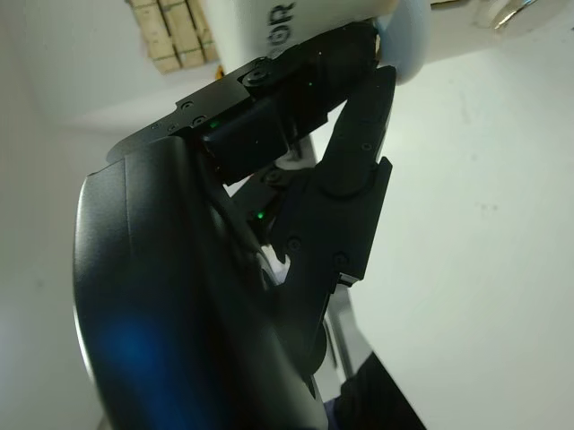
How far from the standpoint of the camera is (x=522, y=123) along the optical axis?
0.155m
